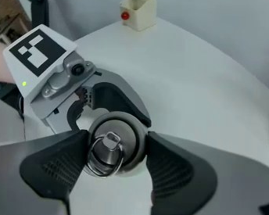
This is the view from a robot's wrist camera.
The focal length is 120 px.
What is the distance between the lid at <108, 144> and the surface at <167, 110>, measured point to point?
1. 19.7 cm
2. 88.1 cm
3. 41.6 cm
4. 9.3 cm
1.
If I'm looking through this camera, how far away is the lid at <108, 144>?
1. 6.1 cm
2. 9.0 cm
2.
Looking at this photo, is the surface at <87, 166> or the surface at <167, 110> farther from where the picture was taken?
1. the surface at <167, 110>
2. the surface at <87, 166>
1.
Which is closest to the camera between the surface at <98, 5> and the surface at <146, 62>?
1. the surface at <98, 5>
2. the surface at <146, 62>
2.
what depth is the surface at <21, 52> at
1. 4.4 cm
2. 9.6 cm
2.
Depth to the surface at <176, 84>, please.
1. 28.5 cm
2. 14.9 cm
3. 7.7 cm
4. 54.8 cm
1.
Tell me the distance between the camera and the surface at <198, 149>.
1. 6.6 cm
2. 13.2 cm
1.
